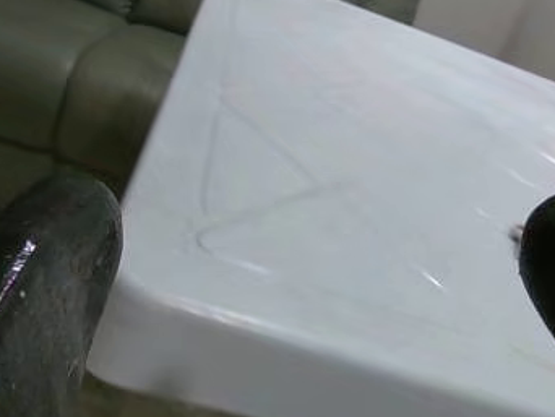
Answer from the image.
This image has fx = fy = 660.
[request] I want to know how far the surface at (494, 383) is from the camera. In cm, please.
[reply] 26
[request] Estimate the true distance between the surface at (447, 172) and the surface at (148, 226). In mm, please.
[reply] 258
